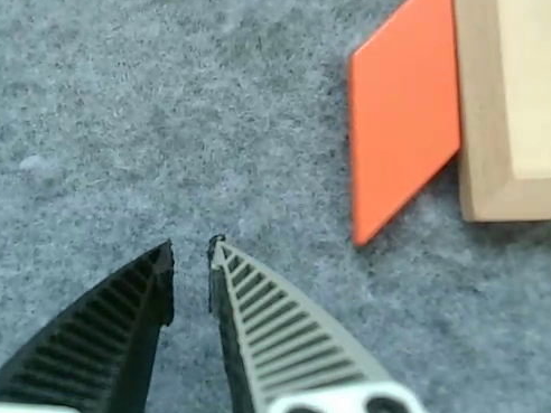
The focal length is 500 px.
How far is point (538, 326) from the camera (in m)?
0.12
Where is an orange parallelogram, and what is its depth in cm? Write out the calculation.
Location: (403, 71)
Opposite edges: (349, 104), (458, 102)
Span in pixels = sqrt((458 - 349)^2 + (104 - 102)^2) = 109 px
Physical span ≈ 2.6 cm
Depth = focal length * physical span / span in pixels = 500 * 2.6 / 109 = 11.9 cm
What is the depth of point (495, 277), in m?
0.13
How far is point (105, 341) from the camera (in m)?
0.10
